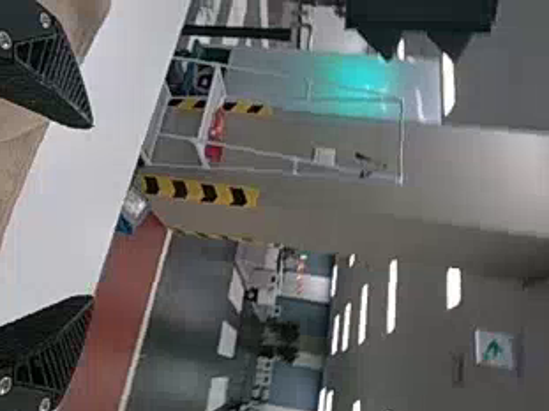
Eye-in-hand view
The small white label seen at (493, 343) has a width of 0.8 ft.
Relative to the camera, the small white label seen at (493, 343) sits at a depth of 8.8 ft.
